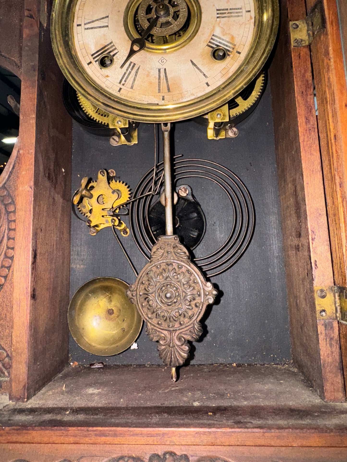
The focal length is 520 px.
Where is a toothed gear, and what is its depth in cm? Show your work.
Position in the image: (248, 100)
Opposite edges: (230, 119), (264, 72)
Apparent span = sqrt((264 - 230)**2 + (119 - 72)**2) = 58 px
Actual span ~ 4.8 cm
Distance = focal length * actual span / apparent span = 520 * 4.8 / 58 = 43.0 cm
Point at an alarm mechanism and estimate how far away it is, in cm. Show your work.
Position in the image: (102, 202)
Opposite edges: (99, 170), (121, 235)
Apparent span = sqrt((121 - 99)**2 + (235 - 170)**2) = 69 px
Actual span ~ 5.8 cm
Distance = focal length * actual span / apparent span = 520 * 5.8 / 69 = 43.7 cm
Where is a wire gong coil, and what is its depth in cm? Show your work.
Position in the image: (234, 213)
Opposite edges: (134, 192), (253, 228)
Apparent span = sqrt((253 - 134)**2 + (228 - 192)**2) = 124 px
Actual span ~ 10.6 cm
Distance = focal length * actual span / apparent span = 520 * 10.6 / 124 = 44.5 cm
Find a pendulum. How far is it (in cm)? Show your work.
Position in the image: (170, 287)
Opposite edges: (165, 125), (174, 379)
Apparent span = sqrt((174 - 165)**2 + (379 - 125)**2) = 254 px
Actual span ~ 18.5 cm
Distance = focal length * actual span / apparent span = 520 * 18.5 / 254 = 37.9 cm
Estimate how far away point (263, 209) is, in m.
0.447
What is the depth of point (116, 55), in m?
0.393
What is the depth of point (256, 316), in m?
0.436
